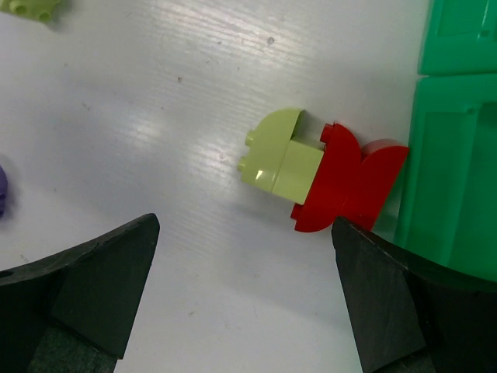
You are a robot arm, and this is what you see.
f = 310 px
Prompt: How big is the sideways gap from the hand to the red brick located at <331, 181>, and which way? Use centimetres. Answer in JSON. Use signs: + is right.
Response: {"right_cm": 4.6}

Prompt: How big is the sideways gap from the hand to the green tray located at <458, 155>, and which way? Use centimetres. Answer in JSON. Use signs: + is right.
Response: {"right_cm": 9.3}

